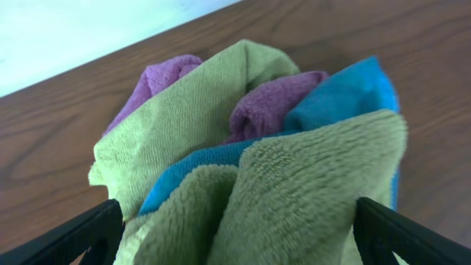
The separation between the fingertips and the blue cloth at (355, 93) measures 10.9 centimetres.
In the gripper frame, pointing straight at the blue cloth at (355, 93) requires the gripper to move up.
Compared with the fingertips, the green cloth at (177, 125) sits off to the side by 4.1 centimetres to the left.
